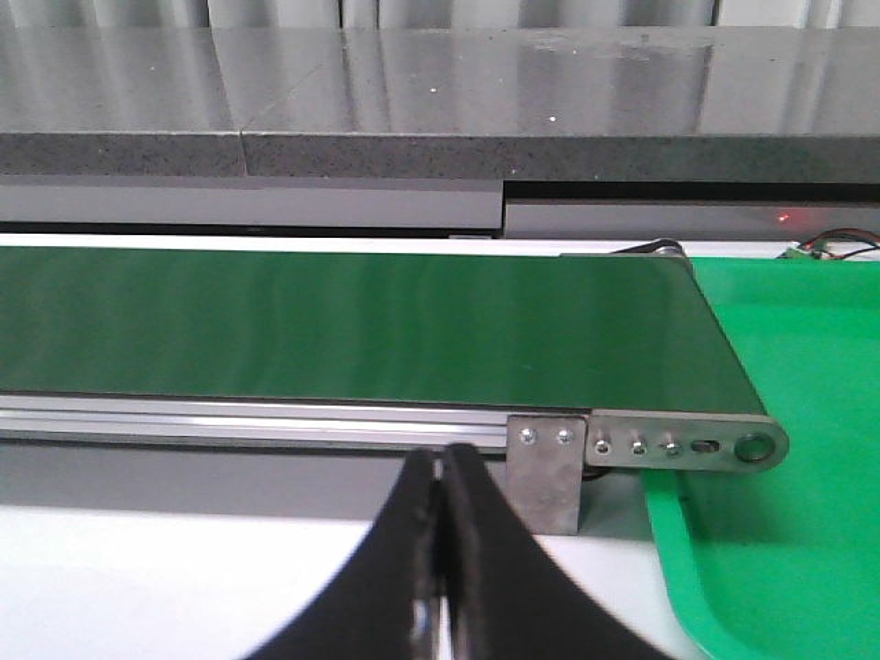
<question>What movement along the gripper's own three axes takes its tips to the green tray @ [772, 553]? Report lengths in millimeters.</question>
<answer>right 145 millimeters, then down 132 millimeters, then forward 142 millimeters</answer>
